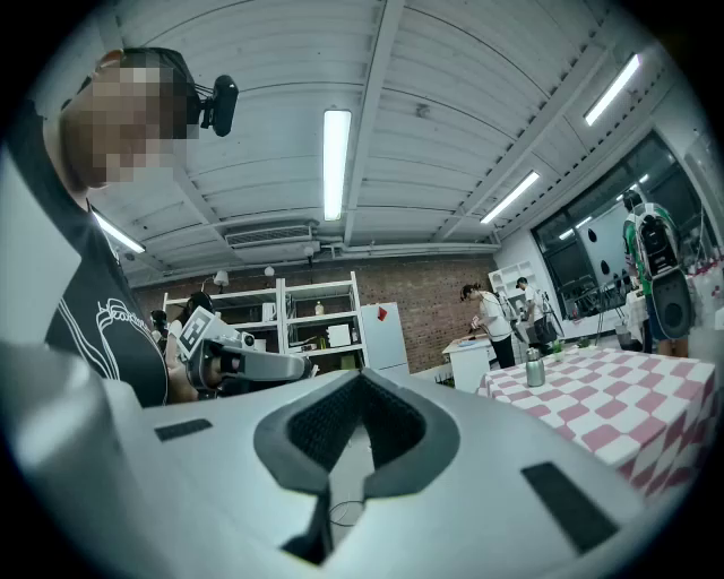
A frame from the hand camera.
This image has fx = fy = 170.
Q1. Depth of the point at 232,304 from the viewer (feet)? Digits only.
A1. 7.4

Q2. Depth of the point at 311,193 from the viewer (feet)? Digits only.
A2. 6.5

Q3. Depth of the point at 404,182 from the viewer (feet)? Digits only.
A3. 6.6

Q4. Depth of the point at 393,230 from the viewer (feet)? Digits only.
A4. 10.0

Q5. Depth of the point at 325,266 from the viewer (feet)? Digits only.
A5. 9.8

